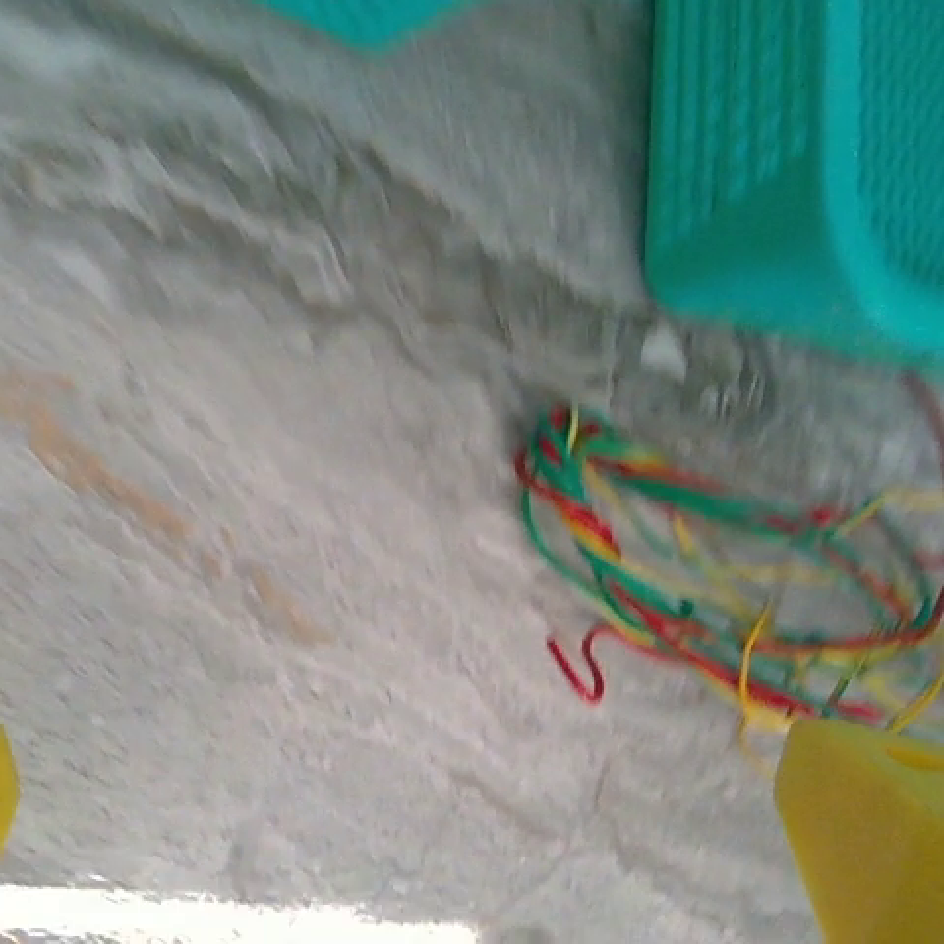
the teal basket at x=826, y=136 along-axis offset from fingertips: 0.128 metres
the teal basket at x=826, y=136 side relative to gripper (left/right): right
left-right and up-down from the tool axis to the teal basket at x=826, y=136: right: 0.101 metres, up: 0.066 metres
